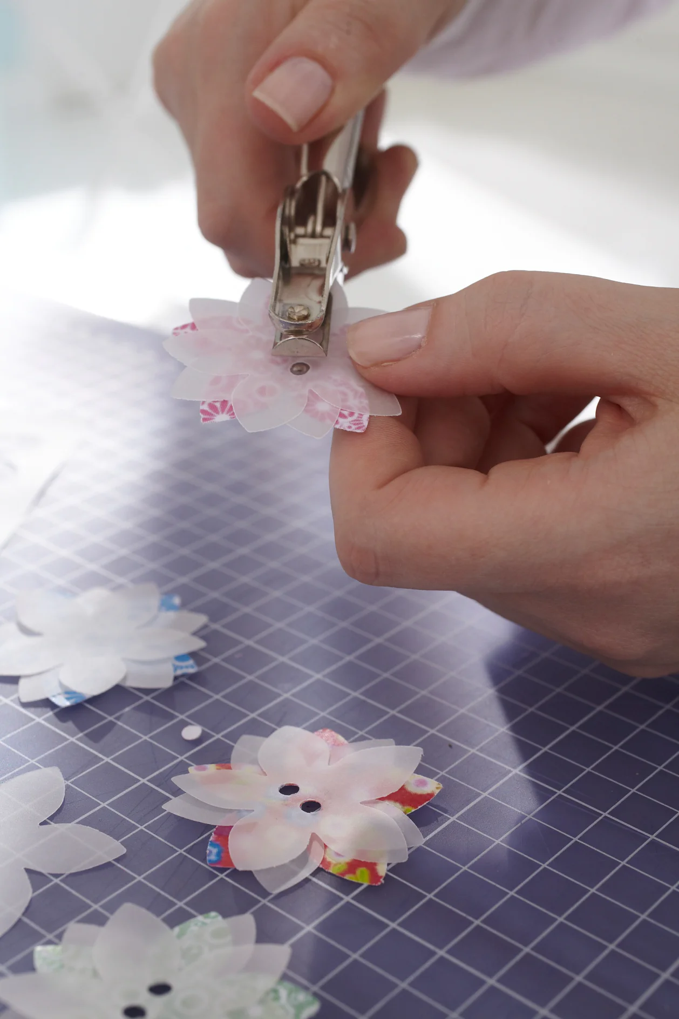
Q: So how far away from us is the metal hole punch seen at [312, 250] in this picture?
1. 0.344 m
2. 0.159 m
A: 1
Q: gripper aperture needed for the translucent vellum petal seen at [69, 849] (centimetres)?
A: 0.9 cm
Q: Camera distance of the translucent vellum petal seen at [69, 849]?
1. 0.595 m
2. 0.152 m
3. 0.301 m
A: 3
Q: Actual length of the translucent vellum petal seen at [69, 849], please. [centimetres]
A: 1.9 cm
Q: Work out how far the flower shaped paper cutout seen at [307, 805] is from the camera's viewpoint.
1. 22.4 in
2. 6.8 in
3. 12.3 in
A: 3
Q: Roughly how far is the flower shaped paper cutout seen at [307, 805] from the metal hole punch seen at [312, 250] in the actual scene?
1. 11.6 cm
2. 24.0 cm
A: 1
